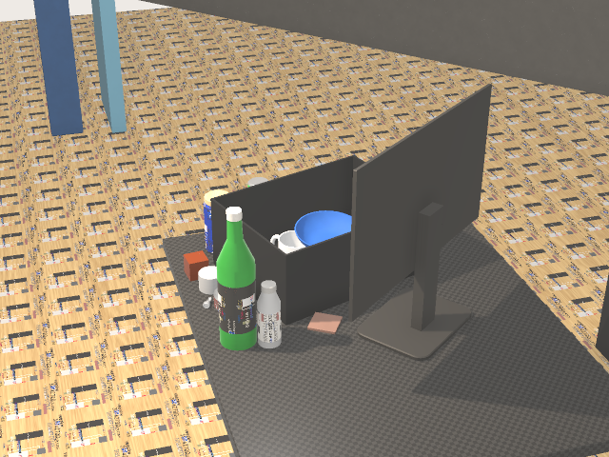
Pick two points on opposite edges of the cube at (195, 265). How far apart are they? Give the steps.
True size ≈ 5.3 cm
Edge pixels: (185, 268), (208, 263)
Apparent size = √((208 - 185)² + (268 - 263)²) = 24 px
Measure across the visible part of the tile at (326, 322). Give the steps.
True size ≈ 6.0 cm
Edge pixels: (310, 320), (338, 325)
Apparent size = √((338 - 310)² + (325 - 320)²) = 28 px
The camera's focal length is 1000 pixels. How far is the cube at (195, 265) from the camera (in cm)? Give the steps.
Distance from the camera = focal length × true size / apparent size = 1000 × 5.3 / 24 = 220.8 cm
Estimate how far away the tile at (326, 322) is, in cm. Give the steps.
Distance from the camera = focal length × true size / apparent size = 1000 × 6.0 / 28 = 214.3 cm
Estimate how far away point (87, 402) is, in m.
3.062
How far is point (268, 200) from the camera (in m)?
2.313
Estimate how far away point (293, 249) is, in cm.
218.9
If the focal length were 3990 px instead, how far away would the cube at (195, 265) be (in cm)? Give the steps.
Distance from the camera = focal length × true size / apparent size = 3990 × 5.3 / 24 = 881.1 cm
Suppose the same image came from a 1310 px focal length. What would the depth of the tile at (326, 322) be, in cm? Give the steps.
Distance from the camera = focal length × true size / apparent size = 1310 × 6.0 / 28 = 280.7 cm
